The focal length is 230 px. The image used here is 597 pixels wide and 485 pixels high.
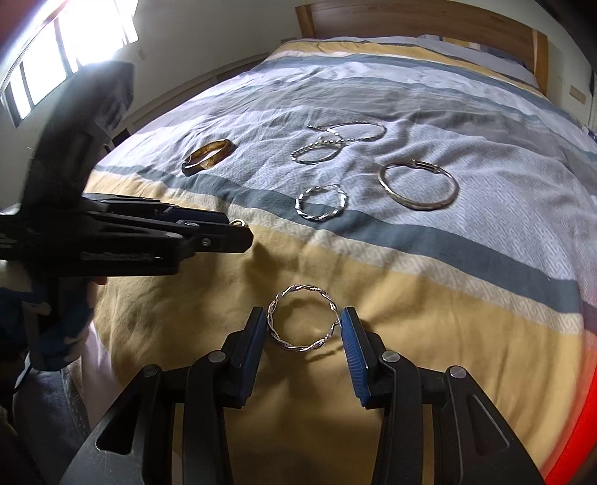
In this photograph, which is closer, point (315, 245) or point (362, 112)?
point (315, 245)

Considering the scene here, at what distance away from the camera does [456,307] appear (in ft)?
0.333

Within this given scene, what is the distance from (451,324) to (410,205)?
3.53 inches

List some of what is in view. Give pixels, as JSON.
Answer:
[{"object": "window", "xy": [56, 56]}, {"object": "wooden headboard", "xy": [421, 18]}, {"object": "twisted silver bangle", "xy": [303, 322]}]

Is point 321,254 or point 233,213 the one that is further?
point 233,213

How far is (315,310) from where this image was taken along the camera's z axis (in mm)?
123

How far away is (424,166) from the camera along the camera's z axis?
0.178 m

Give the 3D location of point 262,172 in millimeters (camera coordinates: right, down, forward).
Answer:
(-40, -78, 210)

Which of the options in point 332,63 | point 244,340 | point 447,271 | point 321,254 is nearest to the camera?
point 244,340

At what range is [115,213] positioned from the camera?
12.0 centimetres

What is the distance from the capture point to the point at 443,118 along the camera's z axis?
0.220m

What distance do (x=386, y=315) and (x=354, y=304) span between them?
1.8 cm

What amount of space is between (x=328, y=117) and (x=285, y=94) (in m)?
0.188

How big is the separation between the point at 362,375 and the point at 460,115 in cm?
34.4

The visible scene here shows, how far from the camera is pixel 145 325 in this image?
0.127 m

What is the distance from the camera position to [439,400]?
5.9 centimetres

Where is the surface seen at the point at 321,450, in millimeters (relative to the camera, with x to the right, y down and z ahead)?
(8, 85, 73)

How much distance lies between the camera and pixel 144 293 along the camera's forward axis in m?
0.143
